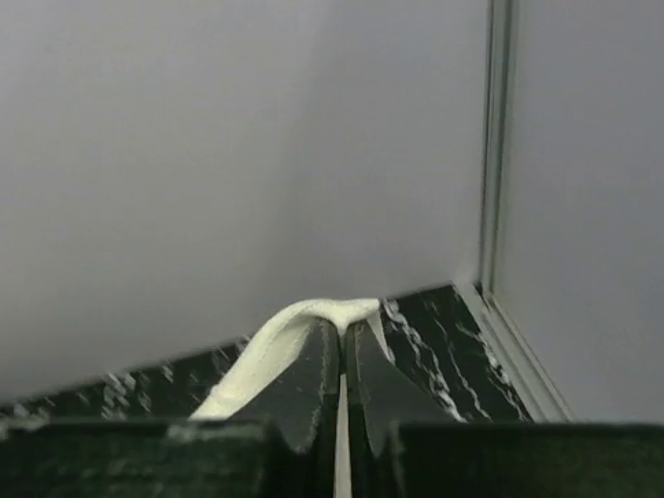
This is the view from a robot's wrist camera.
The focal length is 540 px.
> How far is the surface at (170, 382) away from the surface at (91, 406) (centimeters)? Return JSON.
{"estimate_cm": 13.1}
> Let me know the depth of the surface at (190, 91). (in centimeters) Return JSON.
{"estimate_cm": 63.4}
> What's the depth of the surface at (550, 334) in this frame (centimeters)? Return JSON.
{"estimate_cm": 75.5}
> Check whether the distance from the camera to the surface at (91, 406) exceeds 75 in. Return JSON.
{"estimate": false}
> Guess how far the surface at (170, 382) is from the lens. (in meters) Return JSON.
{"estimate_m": 0.879}
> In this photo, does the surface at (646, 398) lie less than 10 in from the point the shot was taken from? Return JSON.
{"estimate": false}
